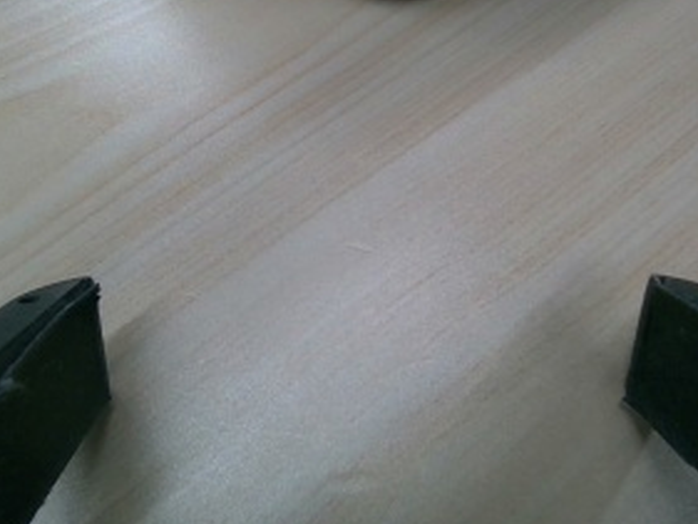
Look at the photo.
How far into the scene is the spot at (142,502), counting from the camera?
Answer: 86 millimeters
How far into the scene is the spot at (413,343), counting from the camera?
Answer: 102 millimeters
Can you tell how far the spot at (634,93) is from the camera?
Answer: 134 millimeters
Camera distance of the spot at (132,450)?
Answer: 89 millimeters
From the camera, how far is the spot at (237,28)?
Answer: 136 millimeters
Depth of the spot at (480,100) from the viewer?
Answer: 130 millimeters
